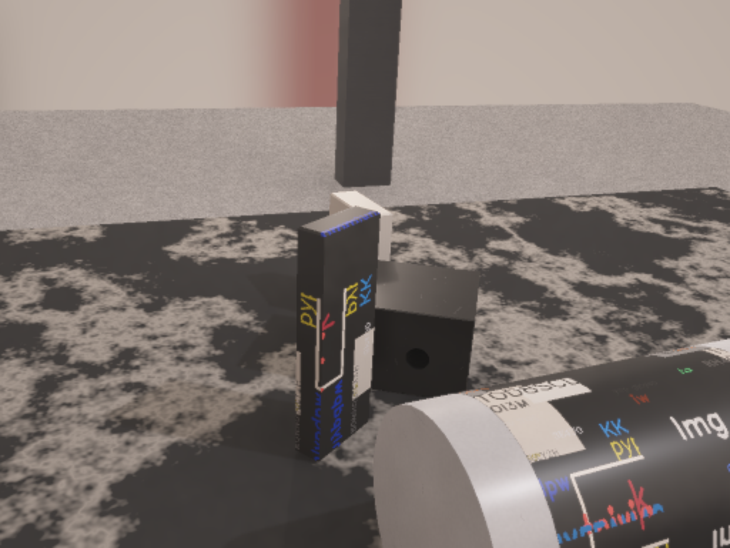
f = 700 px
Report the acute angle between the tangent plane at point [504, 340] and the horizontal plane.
~0 degrees

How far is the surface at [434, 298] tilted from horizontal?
~0 degrees

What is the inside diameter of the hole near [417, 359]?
~0.4 inches

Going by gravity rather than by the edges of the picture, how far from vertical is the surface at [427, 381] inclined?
~0 degrees

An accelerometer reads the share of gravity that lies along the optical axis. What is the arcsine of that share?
~23 degrees

